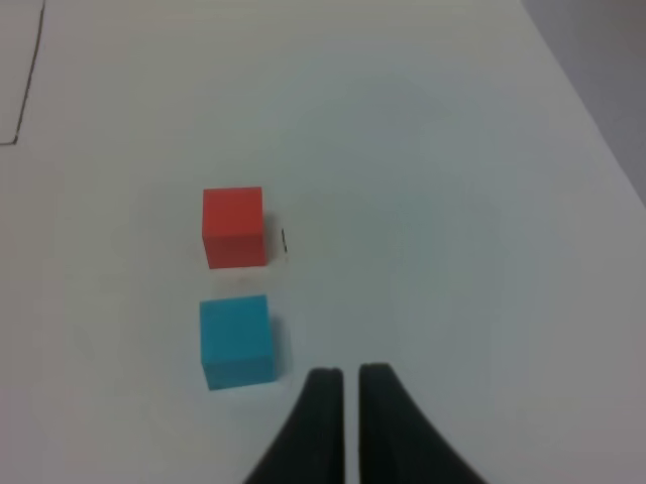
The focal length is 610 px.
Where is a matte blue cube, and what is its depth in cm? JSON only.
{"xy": [236, 345], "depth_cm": 34.4}
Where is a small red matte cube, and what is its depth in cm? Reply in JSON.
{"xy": [232, 216], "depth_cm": 39.6}
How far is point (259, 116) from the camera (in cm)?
51.5
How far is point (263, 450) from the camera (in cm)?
34.2
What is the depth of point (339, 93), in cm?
53.6
